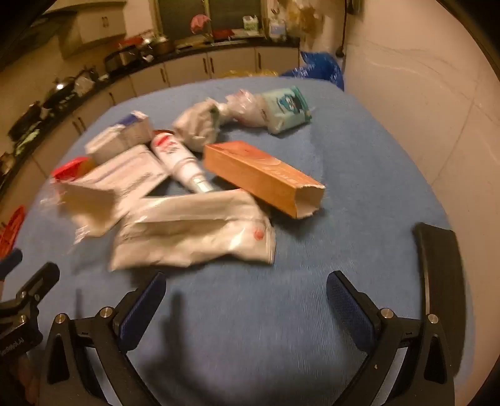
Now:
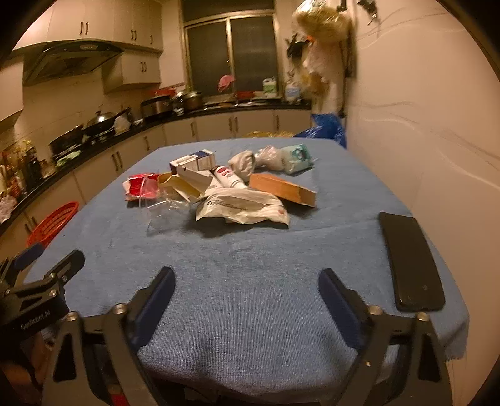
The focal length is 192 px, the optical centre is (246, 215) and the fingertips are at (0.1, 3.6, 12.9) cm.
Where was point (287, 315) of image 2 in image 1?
out of view
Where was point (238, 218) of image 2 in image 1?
[178, 256]
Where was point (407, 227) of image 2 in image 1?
[449, 256]
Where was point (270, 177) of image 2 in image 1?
[239, 157]
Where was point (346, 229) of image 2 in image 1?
[370, 264]
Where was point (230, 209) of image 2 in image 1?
[162, 241]
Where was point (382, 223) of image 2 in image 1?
[419, 248]
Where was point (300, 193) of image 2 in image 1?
[296, 199]
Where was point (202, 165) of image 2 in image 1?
[131, 138]
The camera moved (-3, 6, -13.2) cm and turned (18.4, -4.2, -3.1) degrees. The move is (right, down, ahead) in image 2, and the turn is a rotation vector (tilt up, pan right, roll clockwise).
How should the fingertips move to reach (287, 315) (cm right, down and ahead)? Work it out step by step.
Match in image 1: out of view, so can't triangulate
Depth ≈ 14.6 cm
Right of the camera ≈ 3.6 cm
Down from the camera ≈ 8.6 cm
From the fingertips = (right, down, depth) − fingertips = (3.6, 8.6, 14.6) − (0.1, 3.6, 12.9) = (3.5, 5.0, 1.7) cm
Between the fingers? no
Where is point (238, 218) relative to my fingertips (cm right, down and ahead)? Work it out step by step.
Match in image 1: (178, 256)
Lens distortion: small
Without the rotation = (178, 256) rotated by (-18.4, 4.2, 3.1) degrees = (182, 322)
Disparity in y = 322 − 218 = 104 px
Pixels from centre = 322 − 215 = 107 px
Depth = (focal length × move down − pixels from centre × move ahead) / disparity = (192 × 6 − 107 × (-13.2)) / 104 = (1152 − (-1412.4)) / 104 = 2564.4 / 104 = 24.7 cm
Right of the camera = (x − centre x) × depth / focal length = (238 − 246) × 24.7 / 192 = -1.0 cm
Down from the camera = (y − centre y) × depth / focal length = (218 − 215) × 24.7 / 192 = 0.4 cm
From the fingertips = (right, down, depth) − fingertips = (-1.0, 0.4, 24.7) − (0.1, 3.6, 12.9) = (-1.1, -3.2, 11.8) cm
Between the fingers? no
